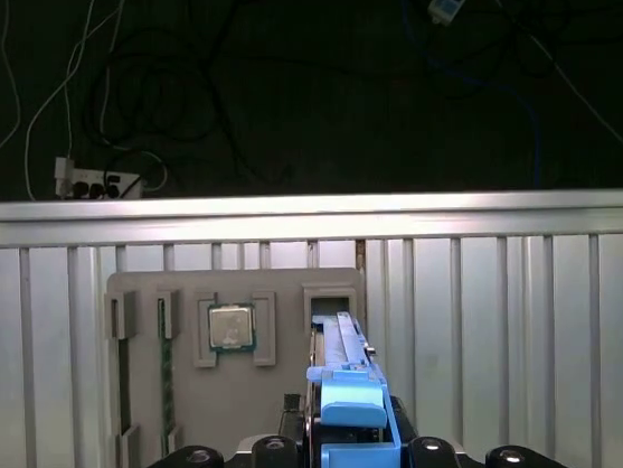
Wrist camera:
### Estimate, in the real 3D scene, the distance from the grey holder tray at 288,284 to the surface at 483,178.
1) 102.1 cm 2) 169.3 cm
1) 102.1 cm

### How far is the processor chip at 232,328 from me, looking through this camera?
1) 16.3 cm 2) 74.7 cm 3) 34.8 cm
3) 34.8 cm

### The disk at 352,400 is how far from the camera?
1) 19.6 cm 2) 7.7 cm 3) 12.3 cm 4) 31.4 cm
3) 12.3 cm

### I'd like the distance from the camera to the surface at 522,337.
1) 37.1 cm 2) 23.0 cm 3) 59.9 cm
1) 37.1 cm

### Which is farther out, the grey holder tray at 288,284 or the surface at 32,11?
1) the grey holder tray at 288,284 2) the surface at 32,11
2) the surface at 32,11

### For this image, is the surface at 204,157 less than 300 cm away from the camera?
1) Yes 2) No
1) Yes

